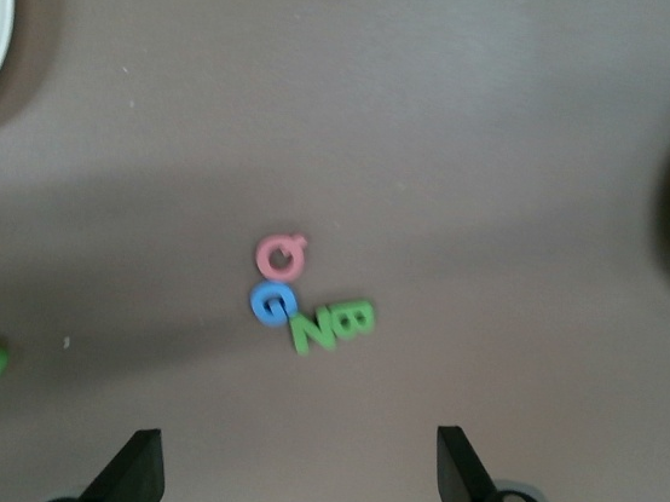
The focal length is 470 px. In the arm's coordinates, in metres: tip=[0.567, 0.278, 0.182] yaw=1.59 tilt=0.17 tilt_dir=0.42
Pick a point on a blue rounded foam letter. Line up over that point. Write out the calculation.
Blue rounded foam letter: pixel (272, 299)
Spot straight below the gripper: (295, 278)
Offset right in the picture: about -0.017 m
Offset up in the picture: about -0.014 m
Picture right, in the arm's axes = (cos(yaw), sin(yaw)) = (cos(1.59), sin(1.59)) = (-0.019, 1.000)
Picture up, in the arm's axes = (-sin(yaw), cos(yaw)) = (-1.000, -0.019)
Move = offset right * picture right + offset up * picture up = -0.017 * (-0.019, 1.000) + (-0.014) * (-1.000, -0.019) = (0.014, -0.017) m
Goal = tip + move = (0.567, 0.278) + (0.014, -0.017) = (0.581, 0.261) m
Length of the move = sqrt(0.014^2 + (-0.017)^2) = 0.022 m
Lined up already (within 0.02 m)? 0.022 >= 0.02, so no
